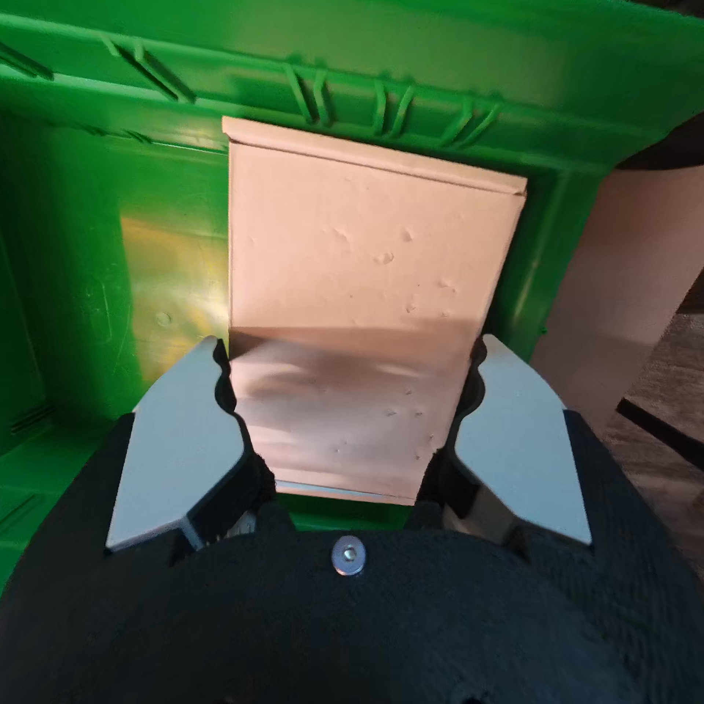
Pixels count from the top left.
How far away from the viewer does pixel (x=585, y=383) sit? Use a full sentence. Pixel (x=585, y=383) is at a depth of 18.7 cm.
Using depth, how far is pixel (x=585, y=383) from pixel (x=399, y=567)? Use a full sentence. As the crow flies, pixel (x=585, y=383) to pixel (x=399, y=567) is 19.9 cm.
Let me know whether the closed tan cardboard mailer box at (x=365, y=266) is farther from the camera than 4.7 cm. yes
